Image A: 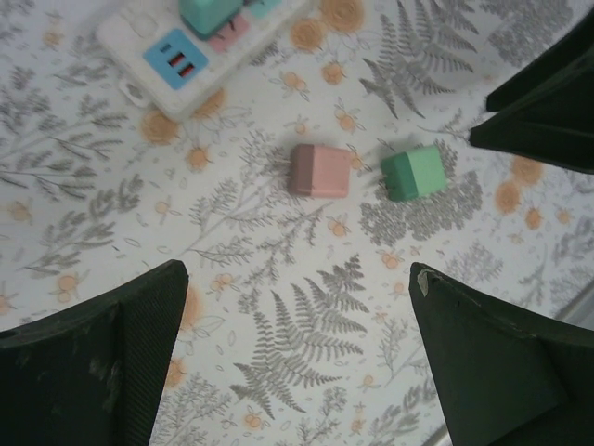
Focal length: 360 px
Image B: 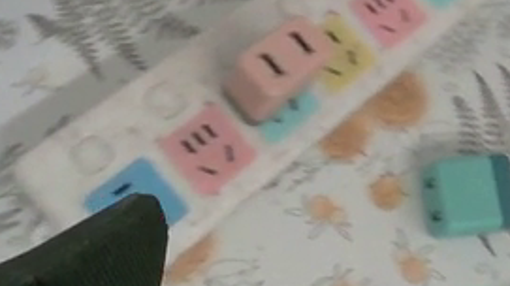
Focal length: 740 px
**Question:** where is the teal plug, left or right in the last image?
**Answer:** right

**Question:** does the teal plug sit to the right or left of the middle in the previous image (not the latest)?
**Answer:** right

